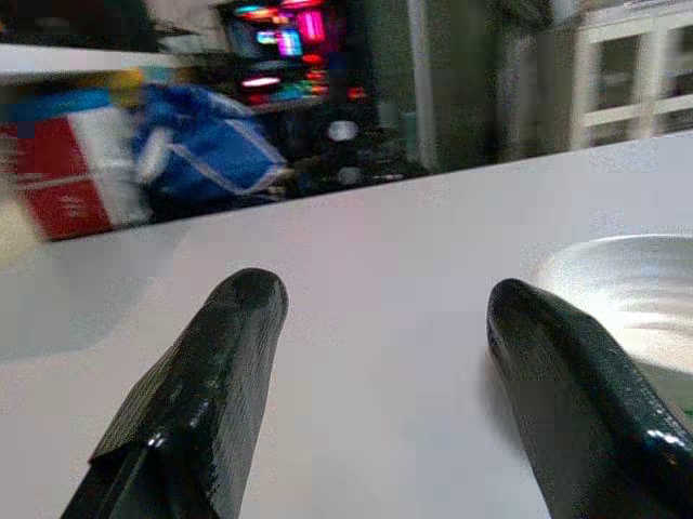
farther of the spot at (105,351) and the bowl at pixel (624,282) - the spot at (105,351)
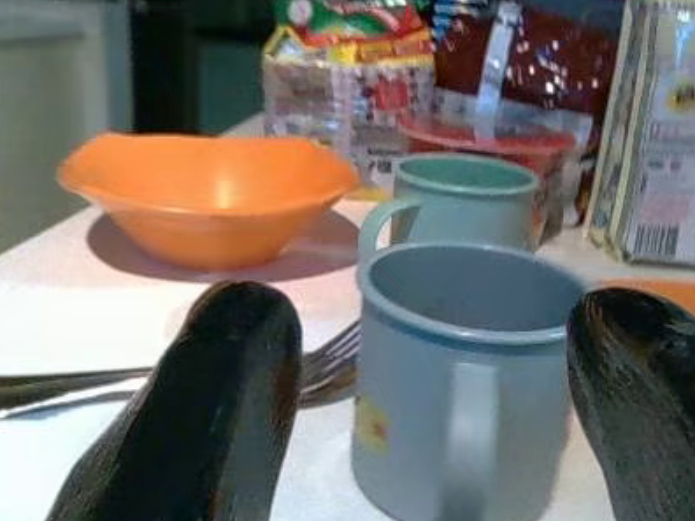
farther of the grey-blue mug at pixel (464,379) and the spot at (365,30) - the spot at (365,30)
